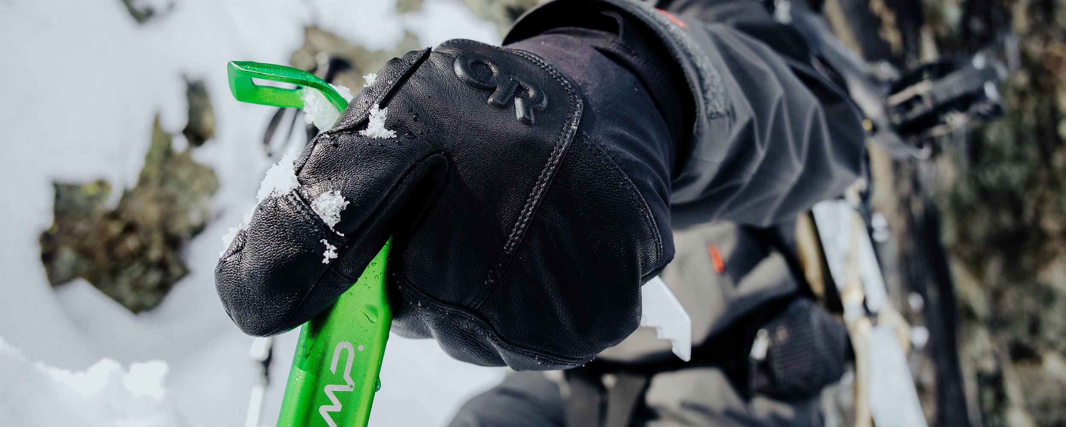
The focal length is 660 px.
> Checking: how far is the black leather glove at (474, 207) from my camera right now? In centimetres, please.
approx. 24.6 centimetres
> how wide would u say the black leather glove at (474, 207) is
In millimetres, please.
approx. 123 millimetres
